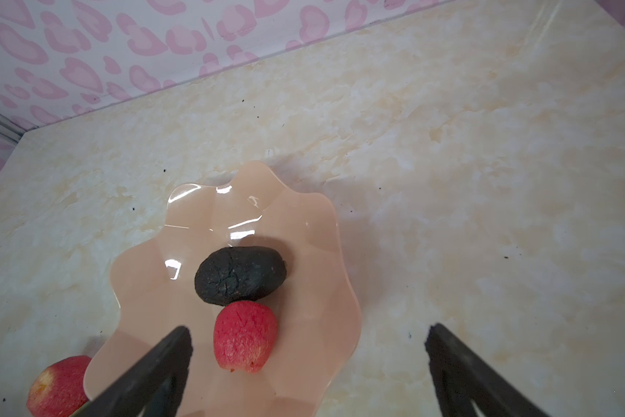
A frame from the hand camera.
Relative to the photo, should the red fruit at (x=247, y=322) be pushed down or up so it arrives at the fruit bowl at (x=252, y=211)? Up
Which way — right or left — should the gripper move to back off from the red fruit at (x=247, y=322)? Right
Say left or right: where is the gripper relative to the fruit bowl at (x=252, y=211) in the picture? Right
